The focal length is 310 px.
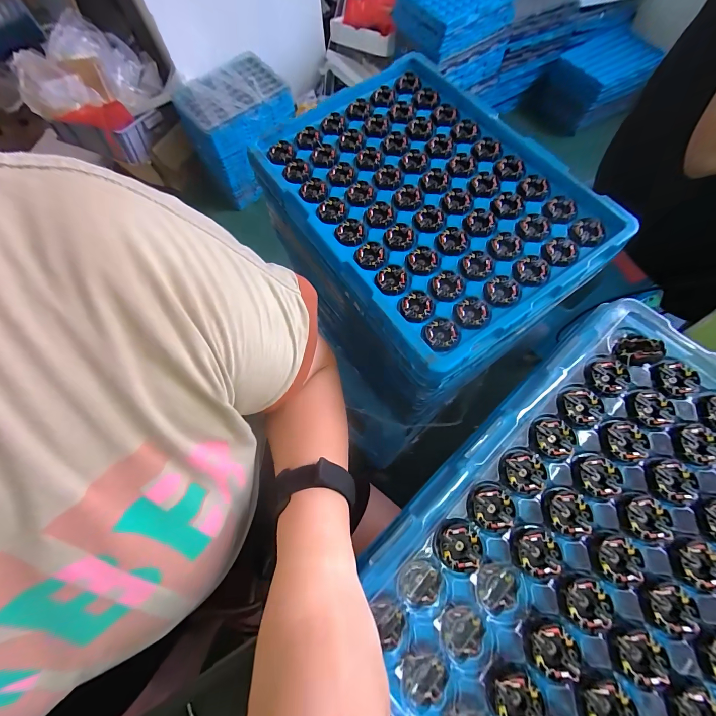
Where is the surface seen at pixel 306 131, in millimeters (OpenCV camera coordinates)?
(-66, -287, 389)

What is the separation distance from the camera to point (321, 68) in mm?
1431

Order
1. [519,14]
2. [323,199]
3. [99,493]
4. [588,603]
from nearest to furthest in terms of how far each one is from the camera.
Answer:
[99,493]
[588,603]
[323,199]
[519,14]

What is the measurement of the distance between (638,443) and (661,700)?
15.9cm

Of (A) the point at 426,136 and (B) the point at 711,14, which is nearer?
(A) the point at 426,136

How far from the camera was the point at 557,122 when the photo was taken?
1.429 metres

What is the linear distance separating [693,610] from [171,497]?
0.352m

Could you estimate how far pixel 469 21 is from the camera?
1.022m

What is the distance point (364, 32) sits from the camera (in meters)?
1.245

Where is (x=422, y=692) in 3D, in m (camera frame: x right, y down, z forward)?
(0.044, 0.227, 0.209)

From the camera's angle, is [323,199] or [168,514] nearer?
[168,514]

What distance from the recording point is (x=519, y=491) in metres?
0.236

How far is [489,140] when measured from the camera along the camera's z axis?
14.52 inches

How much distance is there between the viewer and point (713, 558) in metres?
0.217

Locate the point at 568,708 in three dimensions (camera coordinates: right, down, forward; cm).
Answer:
(13.3, 22.1, 19.4)

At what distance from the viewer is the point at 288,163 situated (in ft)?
1.228

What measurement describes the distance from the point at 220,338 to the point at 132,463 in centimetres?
8.1

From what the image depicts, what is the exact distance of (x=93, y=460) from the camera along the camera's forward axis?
0.151 meters

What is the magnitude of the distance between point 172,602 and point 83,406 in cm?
16.4

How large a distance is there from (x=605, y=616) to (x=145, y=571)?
0.302 meters

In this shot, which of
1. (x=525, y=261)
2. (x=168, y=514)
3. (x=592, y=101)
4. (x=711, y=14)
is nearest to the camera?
(x=168, y=514)

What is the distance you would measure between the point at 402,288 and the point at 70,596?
0.324 metres

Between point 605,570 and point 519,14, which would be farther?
point 519,14
